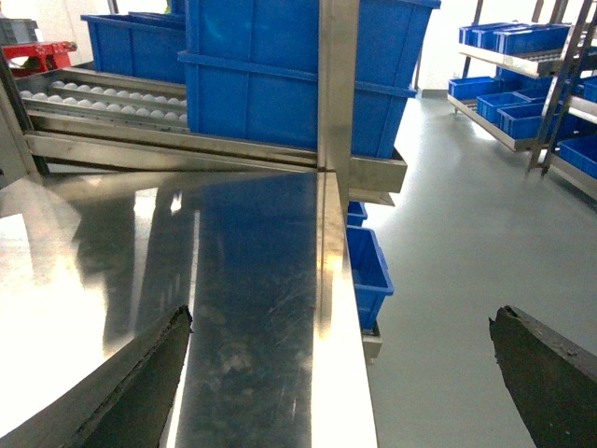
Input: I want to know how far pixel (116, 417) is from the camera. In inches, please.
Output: About 2.8 inches from the camera.
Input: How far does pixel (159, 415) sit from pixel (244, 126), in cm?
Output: ~77.5 centimetres
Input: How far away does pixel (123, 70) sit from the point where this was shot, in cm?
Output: I'd say 117.3 centimetres.
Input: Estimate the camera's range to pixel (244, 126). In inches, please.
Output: That's 31.8 inches.
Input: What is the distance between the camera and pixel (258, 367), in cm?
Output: 33.9 centimetres.
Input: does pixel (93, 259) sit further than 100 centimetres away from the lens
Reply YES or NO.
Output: NO.
